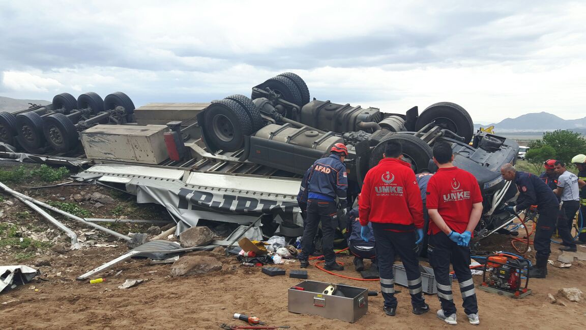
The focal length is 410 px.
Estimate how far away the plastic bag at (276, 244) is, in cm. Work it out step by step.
Edge pixels: (265, 241), (285, 241)
True size: about 29.3 cm
Size in the image = 285 - 265 = 20 px
Depth = focal length * true size / size in the image = 410 * 29.3 / 20 = 600.6 cm
